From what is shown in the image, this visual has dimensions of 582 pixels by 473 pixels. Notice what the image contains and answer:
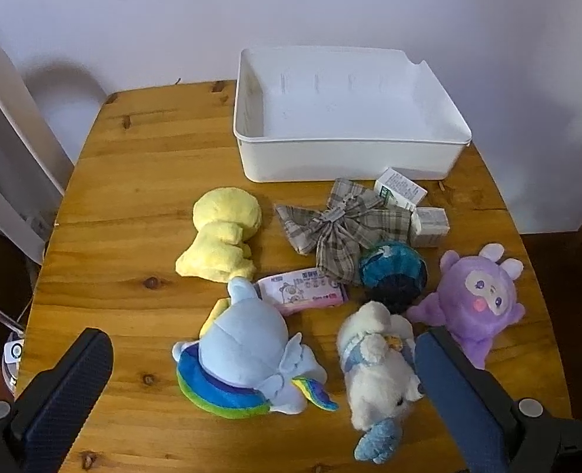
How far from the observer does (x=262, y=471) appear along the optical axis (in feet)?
0.887

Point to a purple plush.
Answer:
[477, 300]

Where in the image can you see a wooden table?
(118, 223)

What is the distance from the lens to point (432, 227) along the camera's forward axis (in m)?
0.363

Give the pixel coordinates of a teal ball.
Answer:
(395, 273)

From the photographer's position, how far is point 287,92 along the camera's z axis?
1.812 ft

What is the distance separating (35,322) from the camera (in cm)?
32.5

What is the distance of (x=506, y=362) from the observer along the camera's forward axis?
313 millimetres

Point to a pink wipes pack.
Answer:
[303,291]

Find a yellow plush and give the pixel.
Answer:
(224, 235)

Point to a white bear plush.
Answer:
(377,370)
